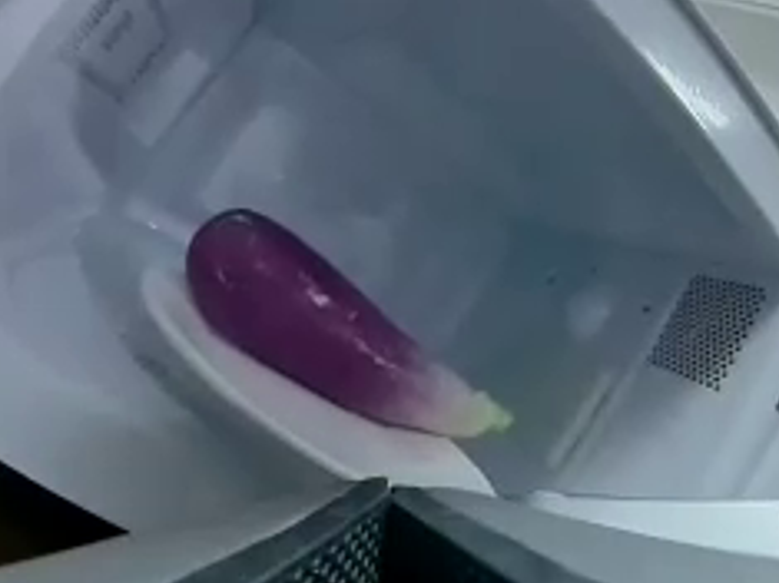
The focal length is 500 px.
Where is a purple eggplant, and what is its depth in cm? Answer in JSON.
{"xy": [270, 289], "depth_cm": 16.6}
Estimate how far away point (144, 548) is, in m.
0.070
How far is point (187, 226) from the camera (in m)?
0.363
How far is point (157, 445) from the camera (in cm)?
11.9
